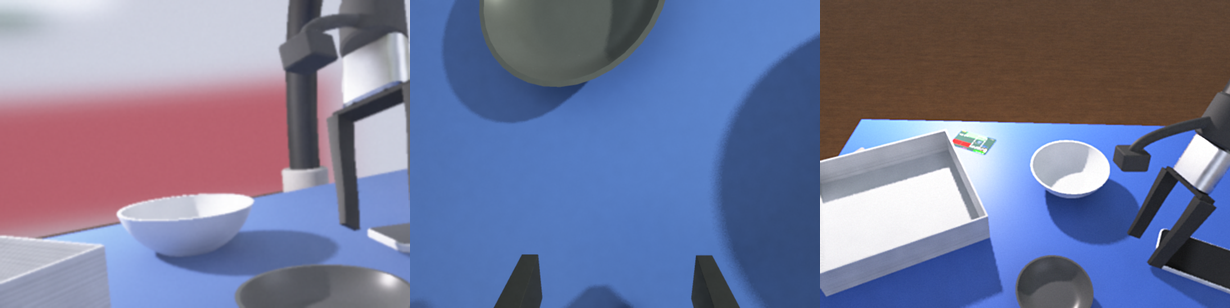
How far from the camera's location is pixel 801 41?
0.508 feet

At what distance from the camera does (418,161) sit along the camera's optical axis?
0.694 ft

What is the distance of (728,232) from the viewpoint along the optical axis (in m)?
0.154

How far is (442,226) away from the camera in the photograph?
0.200m

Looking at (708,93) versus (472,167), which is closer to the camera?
(708,93)

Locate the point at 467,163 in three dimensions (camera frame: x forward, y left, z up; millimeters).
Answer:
(200, 89, -6)

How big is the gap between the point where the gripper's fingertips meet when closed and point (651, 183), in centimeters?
5.2

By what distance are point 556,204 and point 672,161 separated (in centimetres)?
6.7

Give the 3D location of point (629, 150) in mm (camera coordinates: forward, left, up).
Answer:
(172, -7, 2)

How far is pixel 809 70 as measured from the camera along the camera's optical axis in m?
0.153

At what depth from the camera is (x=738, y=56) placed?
0.162m

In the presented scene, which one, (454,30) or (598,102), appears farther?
(454,30)

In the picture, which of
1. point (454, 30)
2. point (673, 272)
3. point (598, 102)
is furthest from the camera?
point (454, 30)

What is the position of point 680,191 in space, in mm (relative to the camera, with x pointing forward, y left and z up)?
(162, -32, -18)

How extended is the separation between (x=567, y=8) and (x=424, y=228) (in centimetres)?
15.8

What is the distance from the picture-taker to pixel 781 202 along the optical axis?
0.149 metres

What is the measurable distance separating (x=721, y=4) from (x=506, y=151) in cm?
14.1

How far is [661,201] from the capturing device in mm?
164

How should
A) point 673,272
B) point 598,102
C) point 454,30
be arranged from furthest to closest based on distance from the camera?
point 454,30 → point 598,102 → point 673,272

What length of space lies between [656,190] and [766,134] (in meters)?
0.058

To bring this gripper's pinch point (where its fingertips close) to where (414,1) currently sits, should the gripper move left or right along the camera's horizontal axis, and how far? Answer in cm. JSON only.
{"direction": "left", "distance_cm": 14.0}

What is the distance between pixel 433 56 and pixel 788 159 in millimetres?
221

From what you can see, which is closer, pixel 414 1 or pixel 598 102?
pixel 598 102

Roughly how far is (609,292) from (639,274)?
18 mm

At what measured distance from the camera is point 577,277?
0.564 ft

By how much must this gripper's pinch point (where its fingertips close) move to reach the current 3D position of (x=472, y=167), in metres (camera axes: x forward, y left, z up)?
(0.067, 0.087, 0.041)
